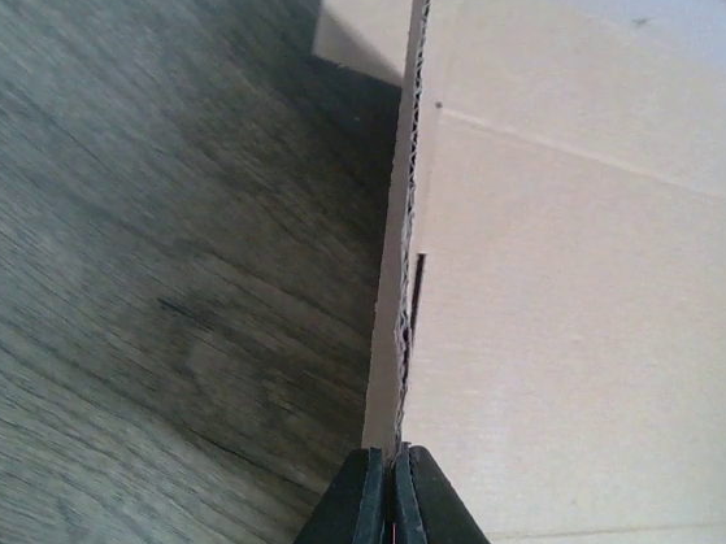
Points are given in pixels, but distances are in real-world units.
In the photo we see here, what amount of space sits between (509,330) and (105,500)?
17.4cm

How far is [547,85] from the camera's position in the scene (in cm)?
23.9

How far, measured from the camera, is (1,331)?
0.179 m

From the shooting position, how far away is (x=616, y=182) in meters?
0.244

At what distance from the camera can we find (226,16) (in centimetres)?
29.6

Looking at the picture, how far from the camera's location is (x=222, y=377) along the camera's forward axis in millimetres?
224

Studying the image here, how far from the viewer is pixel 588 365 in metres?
0.239

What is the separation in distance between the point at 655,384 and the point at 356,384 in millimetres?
155

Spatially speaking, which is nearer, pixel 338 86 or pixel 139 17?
pixel 139 17

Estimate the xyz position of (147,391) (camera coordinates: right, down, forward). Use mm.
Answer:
(-85, 47, 203)

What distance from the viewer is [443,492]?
0.071 metres

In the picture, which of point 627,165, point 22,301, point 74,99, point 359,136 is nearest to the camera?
point 22,301

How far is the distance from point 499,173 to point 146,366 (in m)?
0.173

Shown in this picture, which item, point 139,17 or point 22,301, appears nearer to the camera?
point 22,301

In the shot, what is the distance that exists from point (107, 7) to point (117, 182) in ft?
0.301

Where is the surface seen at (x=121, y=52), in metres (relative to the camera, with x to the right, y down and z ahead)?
(-0.113, -0.103, 0.245)

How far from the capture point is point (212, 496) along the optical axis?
0.671ft

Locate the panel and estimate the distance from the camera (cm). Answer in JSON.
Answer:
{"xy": [588, 299], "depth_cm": 24.0}
